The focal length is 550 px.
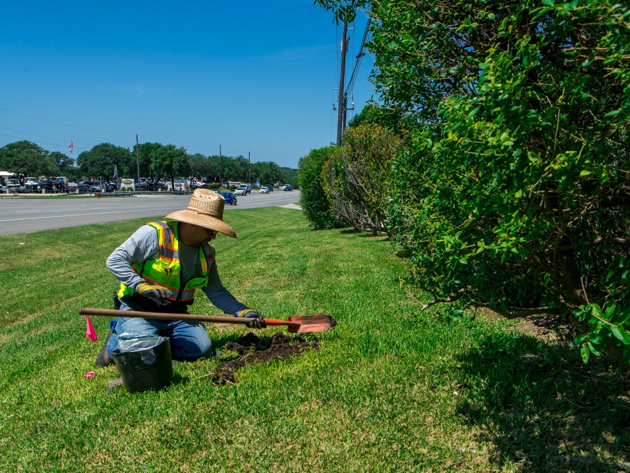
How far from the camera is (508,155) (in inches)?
88.3

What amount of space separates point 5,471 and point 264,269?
23.2ft

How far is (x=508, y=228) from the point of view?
240cm

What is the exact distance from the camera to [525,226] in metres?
2.36

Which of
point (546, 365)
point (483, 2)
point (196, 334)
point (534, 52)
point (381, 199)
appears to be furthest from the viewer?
point (381, 199)

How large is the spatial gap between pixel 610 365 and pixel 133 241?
12.9 ft

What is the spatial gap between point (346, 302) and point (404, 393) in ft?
9.19

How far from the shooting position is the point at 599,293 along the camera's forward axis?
3.59 m

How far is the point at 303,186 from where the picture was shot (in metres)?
20.7

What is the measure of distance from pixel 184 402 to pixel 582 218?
2886mm

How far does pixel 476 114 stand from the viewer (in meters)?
2.50

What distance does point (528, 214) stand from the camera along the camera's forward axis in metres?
2.34

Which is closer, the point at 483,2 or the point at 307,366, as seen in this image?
the point at 483,2

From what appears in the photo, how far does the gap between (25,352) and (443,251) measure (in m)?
4.80

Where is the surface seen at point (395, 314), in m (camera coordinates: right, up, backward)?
(0.88, -0.85, -5.90)

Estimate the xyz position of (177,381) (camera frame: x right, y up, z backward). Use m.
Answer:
(-1.08, -1.14, -4.33)

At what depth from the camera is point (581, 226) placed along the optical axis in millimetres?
3030

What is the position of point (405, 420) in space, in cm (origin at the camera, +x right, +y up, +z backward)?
(59, -120, -353)

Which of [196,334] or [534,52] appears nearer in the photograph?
[534,52]

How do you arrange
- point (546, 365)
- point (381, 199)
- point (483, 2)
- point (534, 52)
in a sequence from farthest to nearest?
point (381, 199), point (546, 365), point (483, 2), point (534, 52)

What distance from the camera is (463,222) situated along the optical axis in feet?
9.53

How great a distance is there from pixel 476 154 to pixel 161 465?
2.45 meters

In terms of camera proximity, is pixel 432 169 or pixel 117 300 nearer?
pixel 432 169
